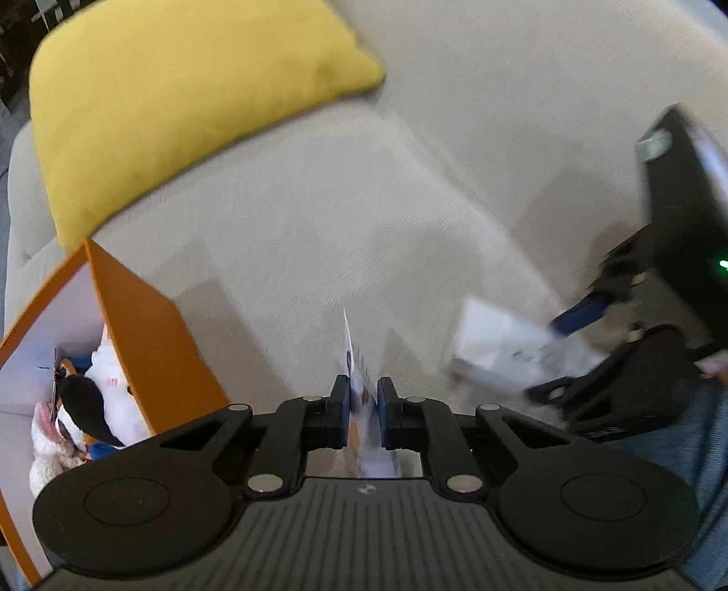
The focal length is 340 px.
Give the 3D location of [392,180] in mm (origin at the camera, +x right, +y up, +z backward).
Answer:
(17, 117, -288)

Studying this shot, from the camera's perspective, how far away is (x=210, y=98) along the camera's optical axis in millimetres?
280

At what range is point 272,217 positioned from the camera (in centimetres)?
26.8

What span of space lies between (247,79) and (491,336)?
352 millimetres

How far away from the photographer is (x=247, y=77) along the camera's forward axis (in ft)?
0.930

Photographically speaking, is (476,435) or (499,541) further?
(476,435)

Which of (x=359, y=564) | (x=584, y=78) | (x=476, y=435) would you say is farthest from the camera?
(x=584, y=78)

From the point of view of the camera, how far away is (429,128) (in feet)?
1.056

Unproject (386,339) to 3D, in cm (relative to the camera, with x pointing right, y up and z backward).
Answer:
(0.9, -2.0, -23.0)

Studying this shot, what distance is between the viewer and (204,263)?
249 millimetres

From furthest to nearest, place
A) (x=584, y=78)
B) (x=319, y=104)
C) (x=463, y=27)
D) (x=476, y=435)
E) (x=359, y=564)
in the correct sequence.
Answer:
1. (x=319, y=104)
2. (x=463, y=27)
3. (x=584, y=78)
4. (x=476, y=435)
5. (x=359, y=564)

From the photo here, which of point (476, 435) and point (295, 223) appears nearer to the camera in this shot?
point (476, 435)

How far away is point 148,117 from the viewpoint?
258mm

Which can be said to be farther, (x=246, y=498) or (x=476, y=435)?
(x=476, y=435)

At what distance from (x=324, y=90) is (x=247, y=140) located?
0.106 meters

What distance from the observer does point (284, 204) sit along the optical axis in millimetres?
273

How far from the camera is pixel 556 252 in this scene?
272 mm

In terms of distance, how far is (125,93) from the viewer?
0.757 ft

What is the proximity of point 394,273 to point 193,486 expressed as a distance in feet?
0.699

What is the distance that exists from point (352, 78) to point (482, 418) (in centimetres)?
38.7

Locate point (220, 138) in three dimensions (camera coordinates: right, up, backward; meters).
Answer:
(-0.162, 0.184, -0.301)

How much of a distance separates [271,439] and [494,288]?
215mm

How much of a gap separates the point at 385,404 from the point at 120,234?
31.4 cm
